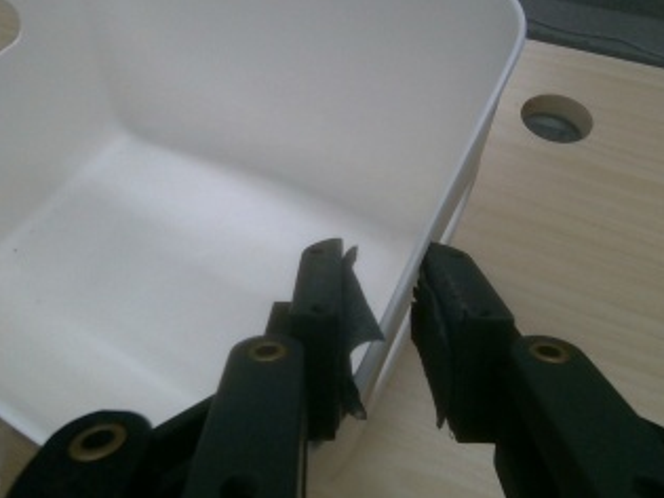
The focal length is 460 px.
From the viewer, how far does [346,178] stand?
10.02 inches

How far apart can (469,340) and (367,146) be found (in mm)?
178

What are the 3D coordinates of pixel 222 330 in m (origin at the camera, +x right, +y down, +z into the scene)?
(-0.058, 0.043, 0.244)

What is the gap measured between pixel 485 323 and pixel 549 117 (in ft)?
1.05

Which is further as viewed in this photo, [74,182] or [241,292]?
[74,182]

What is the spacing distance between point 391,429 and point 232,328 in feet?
0.31

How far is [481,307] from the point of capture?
0.07 m

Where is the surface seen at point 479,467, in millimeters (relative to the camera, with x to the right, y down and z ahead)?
(68, 101, 209)

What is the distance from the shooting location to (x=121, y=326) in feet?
0.82

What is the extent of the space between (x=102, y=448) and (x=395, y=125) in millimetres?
196

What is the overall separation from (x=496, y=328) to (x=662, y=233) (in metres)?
0.26

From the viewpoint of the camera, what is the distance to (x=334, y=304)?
0.08m

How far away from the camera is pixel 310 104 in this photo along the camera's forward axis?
0.24 metres

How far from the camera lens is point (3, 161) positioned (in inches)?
10.28

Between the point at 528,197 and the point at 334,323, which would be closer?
the point at 334,323

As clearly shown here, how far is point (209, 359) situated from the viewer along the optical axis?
0.773 feet

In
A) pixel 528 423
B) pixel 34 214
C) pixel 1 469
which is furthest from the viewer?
pixel 34 214

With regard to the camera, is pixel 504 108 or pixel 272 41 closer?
pixel 272 41

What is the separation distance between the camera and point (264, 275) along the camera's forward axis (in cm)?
25.8

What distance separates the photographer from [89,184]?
295 mm

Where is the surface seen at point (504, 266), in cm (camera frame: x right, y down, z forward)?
(10.0, 1.0, 26.2)

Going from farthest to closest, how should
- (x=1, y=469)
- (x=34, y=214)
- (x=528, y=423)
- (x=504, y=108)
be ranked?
(x=504, y=108)
(x=34, y=214)
(x=1, y=469)
(x=528, y=423)

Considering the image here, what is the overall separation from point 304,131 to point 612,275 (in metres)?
0.19
